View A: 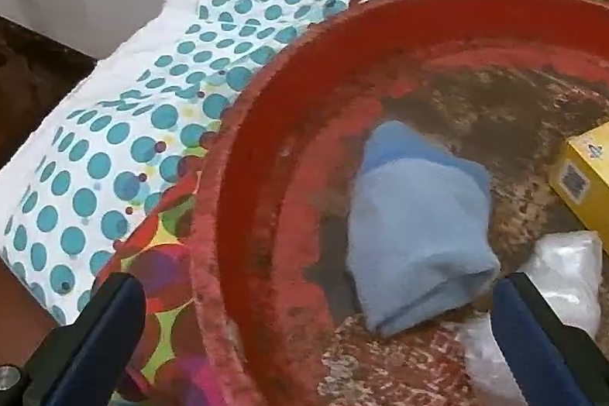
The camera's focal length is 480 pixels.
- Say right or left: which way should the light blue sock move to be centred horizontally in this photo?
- left
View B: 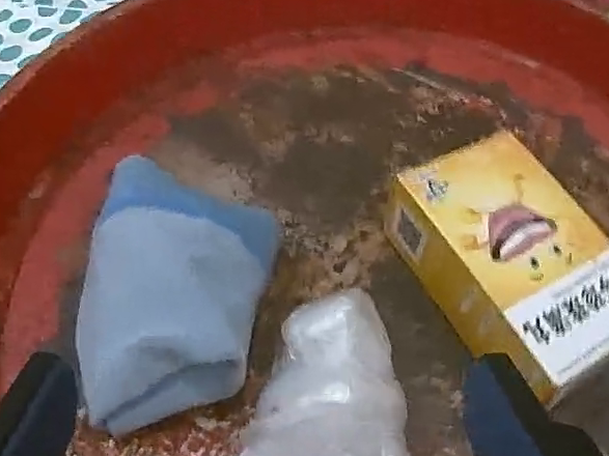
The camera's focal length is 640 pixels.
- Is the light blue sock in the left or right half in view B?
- left
